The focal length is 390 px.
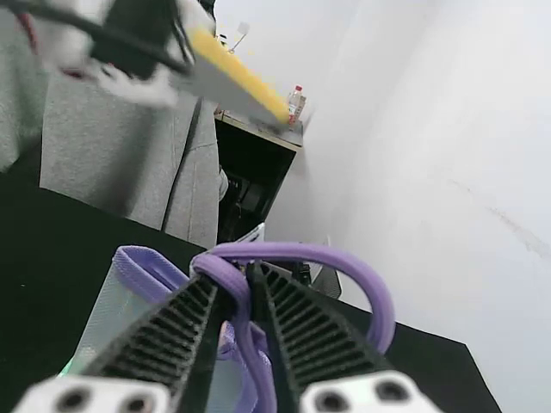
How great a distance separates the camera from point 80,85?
0.70m

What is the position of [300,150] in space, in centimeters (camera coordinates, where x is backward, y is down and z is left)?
(-189.1, -25.6, -14.7)

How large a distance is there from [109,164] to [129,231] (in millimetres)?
199

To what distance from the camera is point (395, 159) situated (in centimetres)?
138.9

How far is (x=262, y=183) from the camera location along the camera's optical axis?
6.692ft

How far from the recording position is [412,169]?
1233mm

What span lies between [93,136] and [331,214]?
1333 mm

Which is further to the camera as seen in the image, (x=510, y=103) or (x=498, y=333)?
(x=510, y=103)

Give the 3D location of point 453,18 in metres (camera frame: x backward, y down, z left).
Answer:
(-1.360, -0.642, -0.640)

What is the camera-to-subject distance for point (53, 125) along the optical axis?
2.346 feet

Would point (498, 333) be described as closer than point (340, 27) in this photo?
Yes

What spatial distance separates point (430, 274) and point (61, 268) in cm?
78.2

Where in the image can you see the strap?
(344, 259)

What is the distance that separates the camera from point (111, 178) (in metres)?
0.78

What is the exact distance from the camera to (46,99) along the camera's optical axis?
0.70 meters

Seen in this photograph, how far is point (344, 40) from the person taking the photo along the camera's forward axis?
5.717ft

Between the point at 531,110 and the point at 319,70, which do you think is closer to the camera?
the point at 531,110

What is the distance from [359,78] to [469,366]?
4.513 feet
